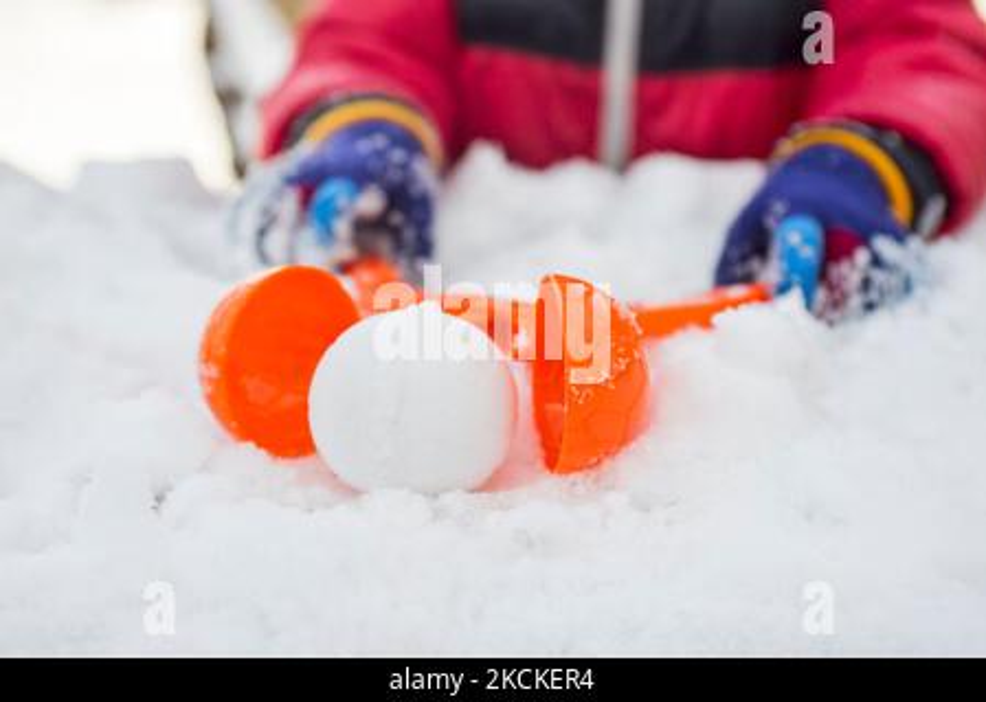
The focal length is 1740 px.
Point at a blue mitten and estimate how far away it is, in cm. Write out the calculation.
Position in the image: (844, 216)
Opposite edges: (723, 248), (943, 198)
Size in the image = √((943 - 723)² + (248 - 198)²) = 226 px
Actual size ≈ 9.8 cm
Depth = focal length × actual size / size in the image = 1740 × 9.8 / 226 = 75.5 cm
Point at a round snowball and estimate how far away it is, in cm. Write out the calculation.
Position in the image: (413, 404)
Opposite edges: (308, 402), (514, 404)
Size in the image = √((514 - 308)² + (404 - 402)²) = 206 px
Actual size ≈ 7.1 cm
Depth = focal length × actual size / size in the image = 1740 × 7.1 / 206 = 60.0 cm
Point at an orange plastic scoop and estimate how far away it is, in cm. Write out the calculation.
Position in the image: (561, 385)
Opposite edges: (200, 354), (767, 297)
Size in the image = √((767 - 200)² + (354 - 297)²) = 570 px
Actual size ≈ 20.9 cm
Depth = focal length × actual size / size in the image = 1740 × 20.9 / 570 = 63.8 cm
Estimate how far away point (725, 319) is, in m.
0.687
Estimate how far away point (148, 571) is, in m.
0.581
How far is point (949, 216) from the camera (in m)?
0.818
